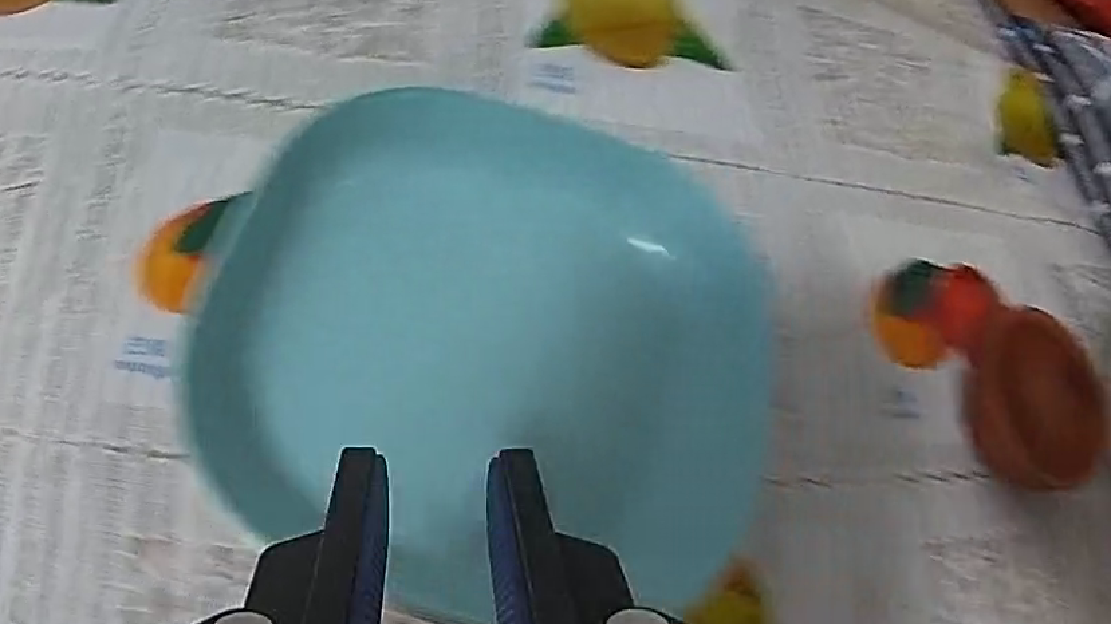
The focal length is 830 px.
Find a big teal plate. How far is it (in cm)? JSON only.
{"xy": [444, 280], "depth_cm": 23.4}
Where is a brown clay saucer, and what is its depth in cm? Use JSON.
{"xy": [1032, 395], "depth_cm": 25.0}
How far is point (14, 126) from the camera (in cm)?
25.2
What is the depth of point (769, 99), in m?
0.316
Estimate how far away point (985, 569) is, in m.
0.224
